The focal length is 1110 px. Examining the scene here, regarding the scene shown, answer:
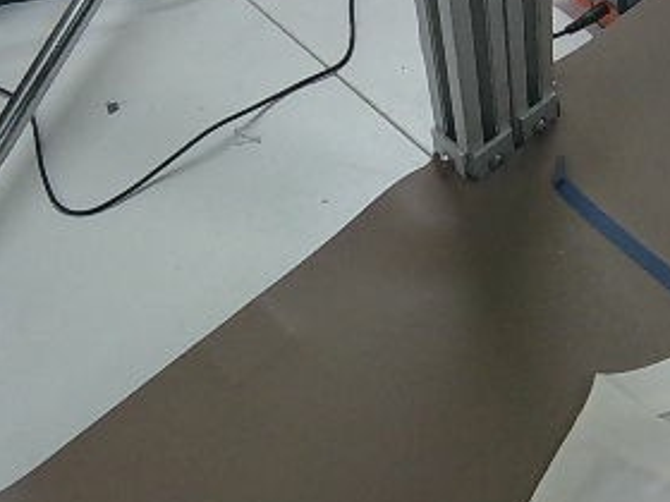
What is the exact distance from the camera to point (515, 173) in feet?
1.947

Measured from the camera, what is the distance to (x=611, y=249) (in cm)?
56.0

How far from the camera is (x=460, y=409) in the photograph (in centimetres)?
53.0

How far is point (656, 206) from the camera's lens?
0.569m

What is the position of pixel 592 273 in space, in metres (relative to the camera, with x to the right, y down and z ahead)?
(0.129, 0.011, 0.555)

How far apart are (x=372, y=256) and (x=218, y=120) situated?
250 mm

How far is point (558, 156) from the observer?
1.951ft

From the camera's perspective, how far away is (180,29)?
0.847 meters

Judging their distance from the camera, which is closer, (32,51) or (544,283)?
(544,283)

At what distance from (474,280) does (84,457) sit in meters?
0.212

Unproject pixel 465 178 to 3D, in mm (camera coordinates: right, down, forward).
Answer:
(70, -39, 595)

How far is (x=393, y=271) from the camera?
57.6cm

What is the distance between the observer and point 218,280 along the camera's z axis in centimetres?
71.9

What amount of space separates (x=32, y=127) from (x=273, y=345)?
34.4cm

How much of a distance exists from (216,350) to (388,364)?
0.295ft

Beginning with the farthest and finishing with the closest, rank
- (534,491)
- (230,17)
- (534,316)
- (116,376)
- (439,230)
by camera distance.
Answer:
1. (230,17)
2. (116,376)
3. (439,230)
4. (534,316)
5. (534,491)

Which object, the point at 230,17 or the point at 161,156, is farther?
the point at 230,17

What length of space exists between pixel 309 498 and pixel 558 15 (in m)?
0.425

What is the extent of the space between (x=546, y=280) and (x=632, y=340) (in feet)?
0.174

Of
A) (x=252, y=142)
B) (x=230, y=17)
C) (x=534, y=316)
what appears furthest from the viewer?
(x=230, y=17)

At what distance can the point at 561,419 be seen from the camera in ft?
1.697

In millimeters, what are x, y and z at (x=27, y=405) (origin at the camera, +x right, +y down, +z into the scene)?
(-189, 95, 696)

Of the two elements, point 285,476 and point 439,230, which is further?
point 439,230
